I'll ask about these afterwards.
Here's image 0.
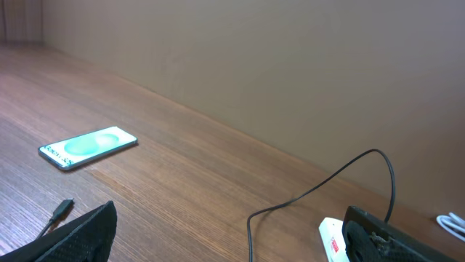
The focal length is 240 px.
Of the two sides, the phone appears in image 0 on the left.
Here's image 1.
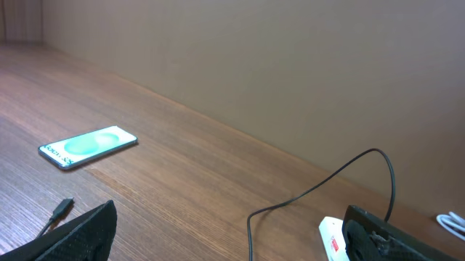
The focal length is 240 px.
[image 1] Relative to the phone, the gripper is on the right.
